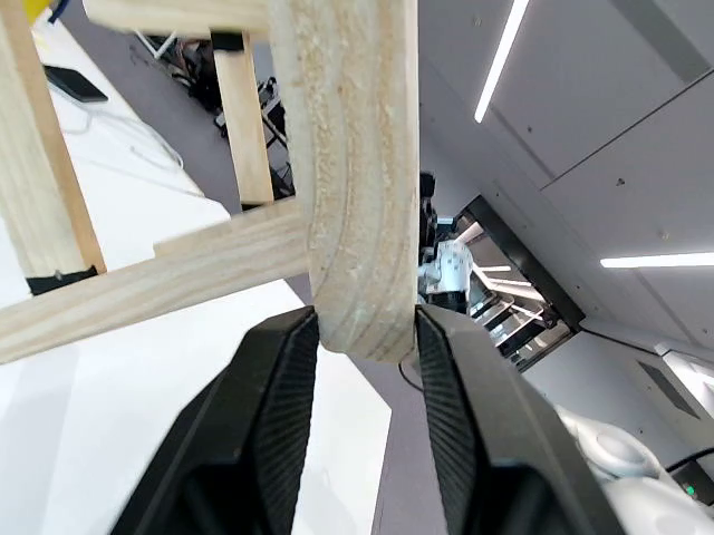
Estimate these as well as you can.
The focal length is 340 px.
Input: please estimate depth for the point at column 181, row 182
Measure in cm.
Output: About 75.1 cm
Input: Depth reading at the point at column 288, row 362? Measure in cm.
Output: About 7.1 cm
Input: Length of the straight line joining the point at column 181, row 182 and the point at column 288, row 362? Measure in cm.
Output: About 82.6 cm
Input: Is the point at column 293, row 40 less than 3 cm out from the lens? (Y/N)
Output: N
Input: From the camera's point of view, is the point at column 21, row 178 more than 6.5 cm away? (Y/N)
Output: Y
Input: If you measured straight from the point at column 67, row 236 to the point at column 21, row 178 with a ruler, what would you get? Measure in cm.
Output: About 2.7 cm
